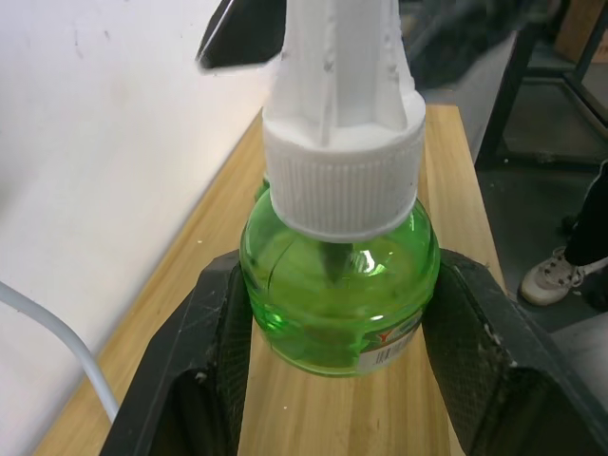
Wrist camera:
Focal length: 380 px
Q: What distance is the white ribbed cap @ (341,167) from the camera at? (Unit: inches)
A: Roughly 2.1 inches.
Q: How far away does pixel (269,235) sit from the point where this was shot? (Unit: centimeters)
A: Close to 7.1 centimeters.
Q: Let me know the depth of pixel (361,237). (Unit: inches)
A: Somewhere near 2.4 inches.
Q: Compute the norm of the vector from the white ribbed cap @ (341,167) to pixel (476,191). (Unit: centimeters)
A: Approximately 38.2 centimeters.
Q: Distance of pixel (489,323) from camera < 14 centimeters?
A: yes
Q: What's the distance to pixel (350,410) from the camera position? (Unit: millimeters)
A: The depth is 249 millimeters.
